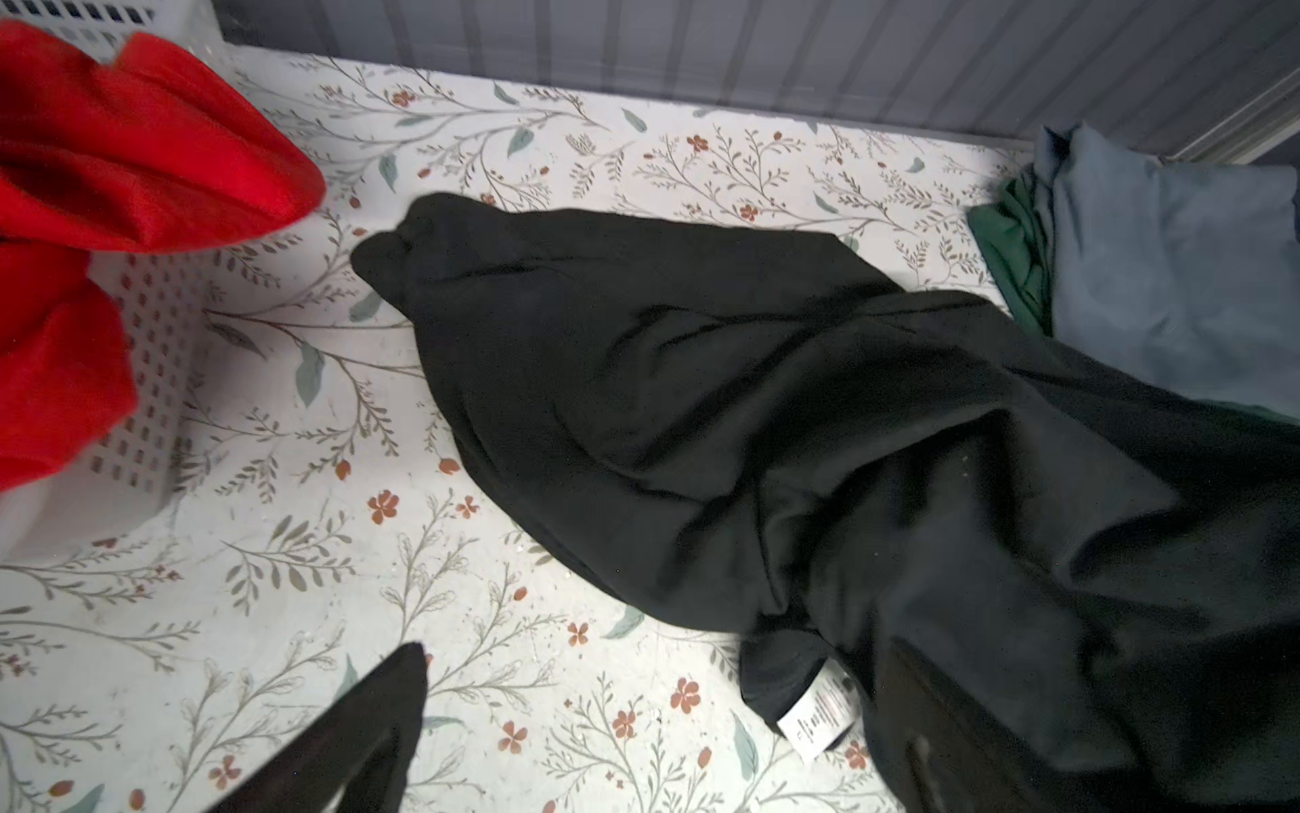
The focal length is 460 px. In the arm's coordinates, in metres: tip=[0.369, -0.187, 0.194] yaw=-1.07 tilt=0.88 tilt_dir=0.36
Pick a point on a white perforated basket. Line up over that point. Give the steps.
White perforated basket: pixel (110, 495)
Going straight down, the gripper lands at: (590, 634)
Gap right in the image ~ -0.216 m
Gap up in the image ~ 0.057 m
Image right, in the arm's axes = (cos(yaw), sin(yaw)) = (cos(-1.07), sin(-1.07)) = (0.480, -0.877)
Image up, in the arm's axes = (-sin(yaw), cos(yaw)) = (0.877, 0.480)
Move = gap right * image right + gap up * image up = -0.216 * (0.480, -0.877) + 0.057 * (0.877, 0.480) = (-0.054, 0.217) m
Goal = tip + move = (0.369, -0.187) + (-0.054, 0.217) = (0.315, 0.030) m
Length of the move = sqrt((-0.054)**2 + 0.217**2) = 0.224 m
Already lined up (within 0.02 m)? 0.224 >= 0.02, so no
